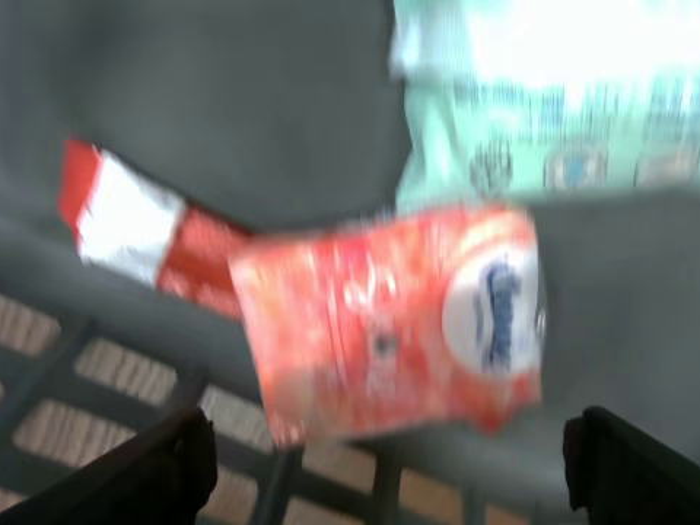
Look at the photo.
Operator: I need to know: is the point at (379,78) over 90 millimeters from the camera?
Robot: Yes
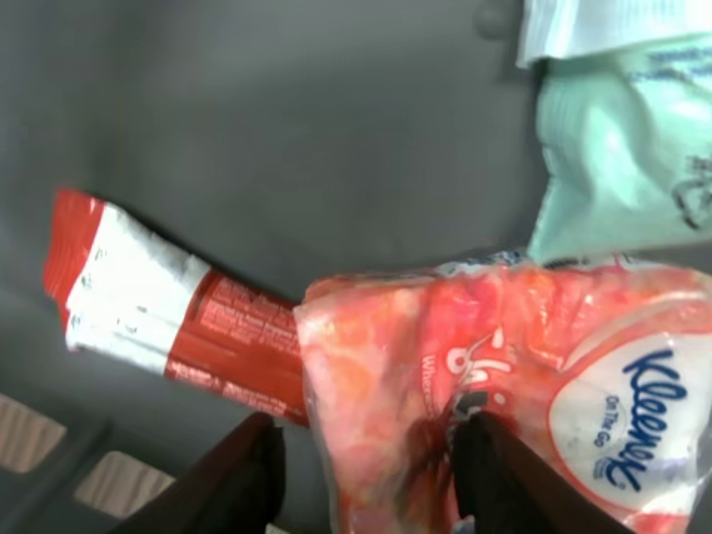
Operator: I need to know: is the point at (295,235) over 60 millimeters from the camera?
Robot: Yes
